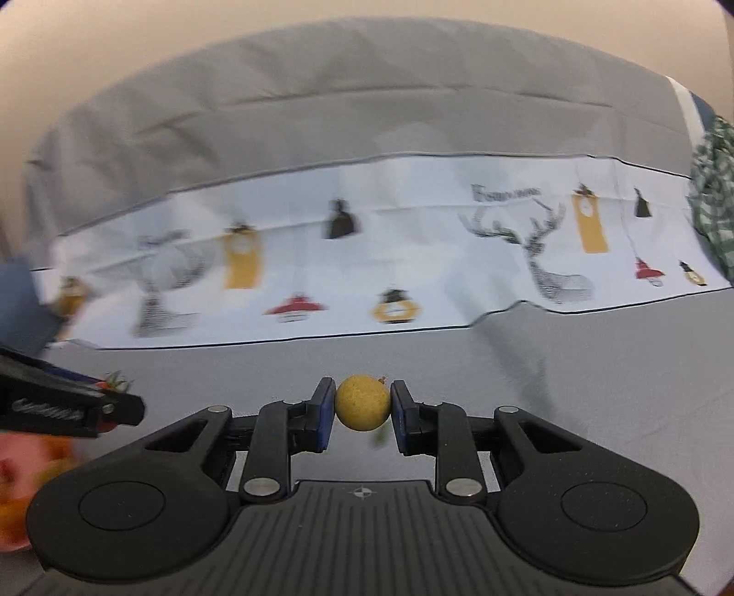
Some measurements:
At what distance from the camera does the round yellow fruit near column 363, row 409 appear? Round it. It's about 0.12 m away.
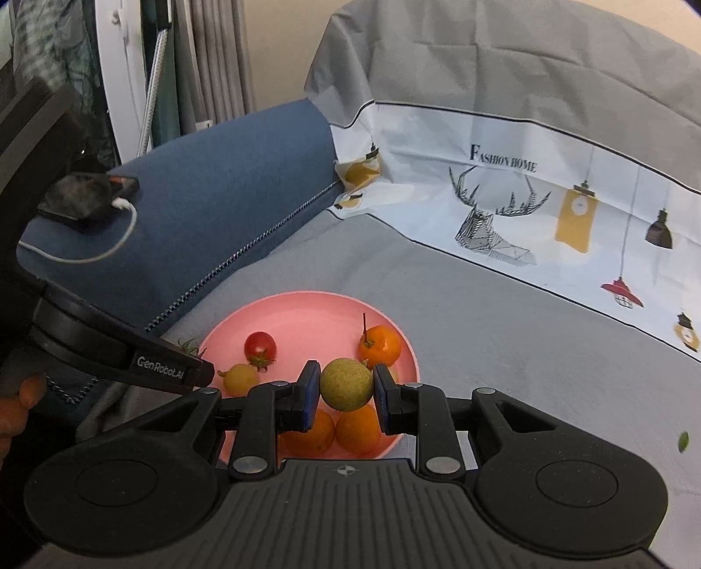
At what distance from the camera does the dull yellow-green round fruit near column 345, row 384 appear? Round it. It's about 0.13 m away.
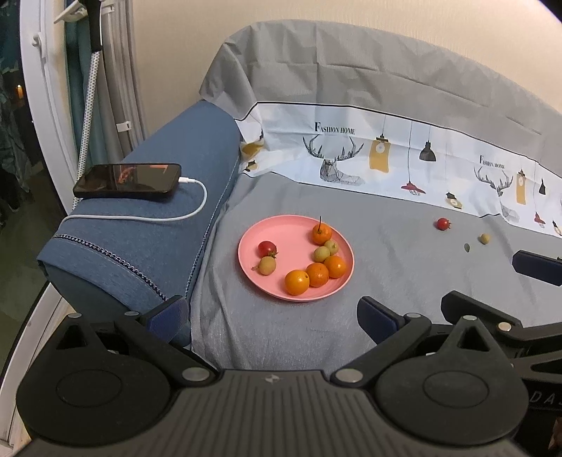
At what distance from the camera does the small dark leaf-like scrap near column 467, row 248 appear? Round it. It's about 0.50 m away.
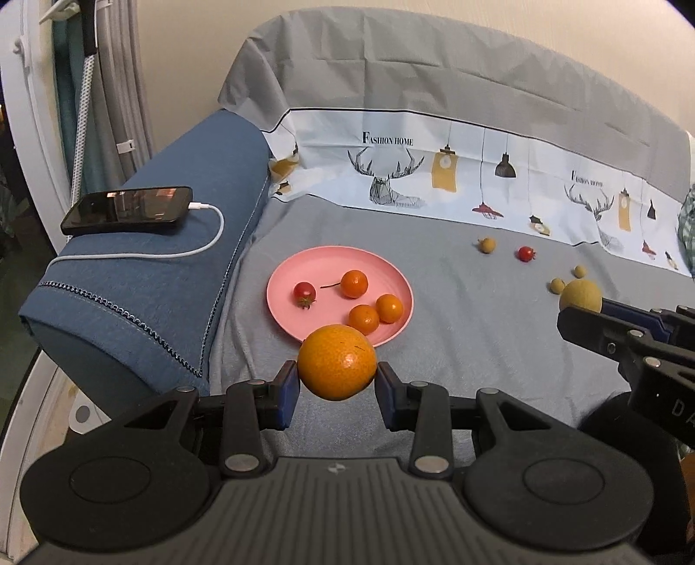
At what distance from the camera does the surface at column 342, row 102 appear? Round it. It's about 0.66 m away.
